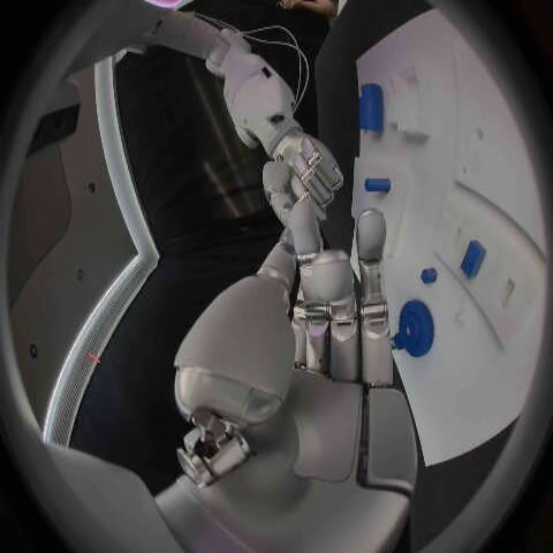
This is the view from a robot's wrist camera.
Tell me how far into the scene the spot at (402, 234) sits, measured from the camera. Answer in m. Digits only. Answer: 0.177
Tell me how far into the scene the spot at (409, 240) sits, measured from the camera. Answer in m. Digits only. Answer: 0.163
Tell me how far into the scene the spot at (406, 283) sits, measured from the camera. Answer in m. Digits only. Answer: 0.179
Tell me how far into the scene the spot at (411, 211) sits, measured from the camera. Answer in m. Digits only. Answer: 0.150
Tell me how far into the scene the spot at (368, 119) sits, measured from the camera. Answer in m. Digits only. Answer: 0.165
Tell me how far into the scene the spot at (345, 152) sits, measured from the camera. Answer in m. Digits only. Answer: 0.346
